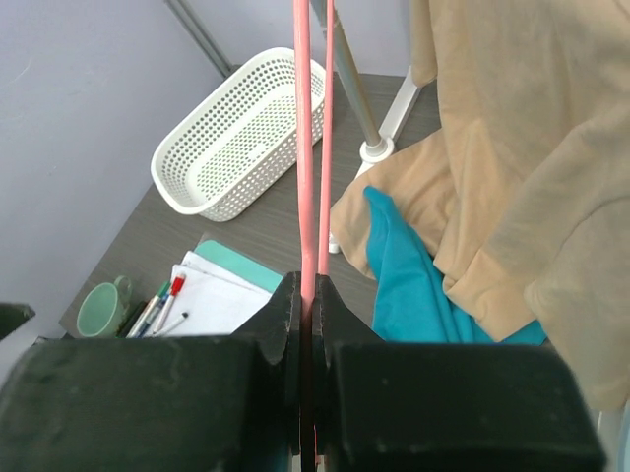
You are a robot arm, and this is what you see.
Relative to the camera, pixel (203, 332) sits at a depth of 61.8 cm.
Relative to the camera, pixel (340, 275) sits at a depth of 57.3 cm.
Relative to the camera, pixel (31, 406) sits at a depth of 3.1 cm.
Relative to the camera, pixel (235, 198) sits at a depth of 65.4 cm.
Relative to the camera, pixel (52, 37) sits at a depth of 65.5 cm.
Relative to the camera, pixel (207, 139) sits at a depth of 79.9 cm.
